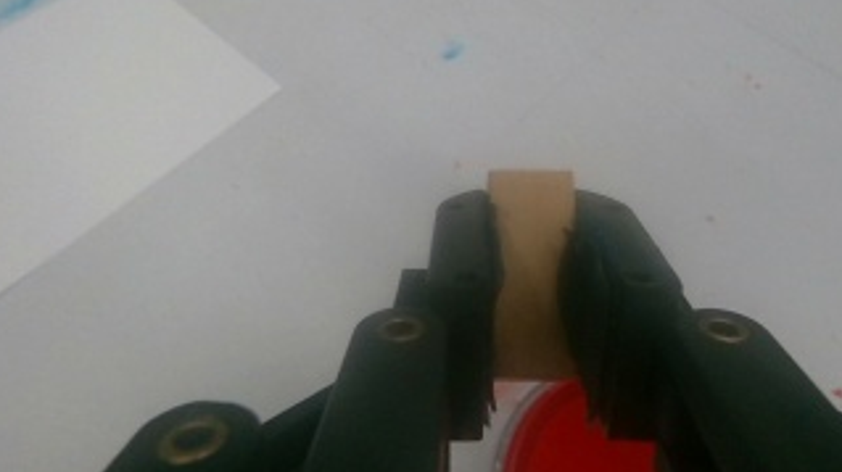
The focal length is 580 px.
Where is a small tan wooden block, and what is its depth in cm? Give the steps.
Pixel: (531, 193)
Endpoints: (531, 172), (531, 378)
Size in pixels = 378 - 172 = 206 px
True size ~ 3.8 cm
Distance from the camera = focal length * true size / size in pixels = 580 * 3.8 / 206 = 10.7 cm
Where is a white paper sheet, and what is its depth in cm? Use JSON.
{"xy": [77, 104], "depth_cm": 22.6}
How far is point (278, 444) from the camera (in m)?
0.065
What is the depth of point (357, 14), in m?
0.261
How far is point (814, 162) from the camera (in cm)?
24.5
